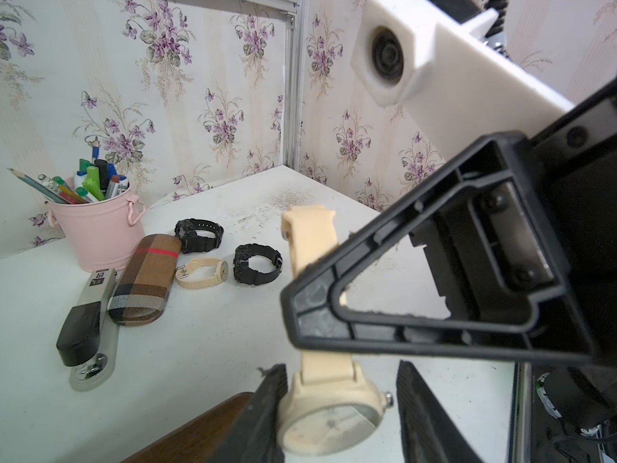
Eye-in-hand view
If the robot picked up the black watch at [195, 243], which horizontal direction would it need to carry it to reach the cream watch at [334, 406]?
right
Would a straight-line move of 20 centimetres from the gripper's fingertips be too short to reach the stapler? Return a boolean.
True
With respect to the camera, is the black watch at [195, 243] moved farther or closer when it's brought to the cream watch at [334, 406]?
closer
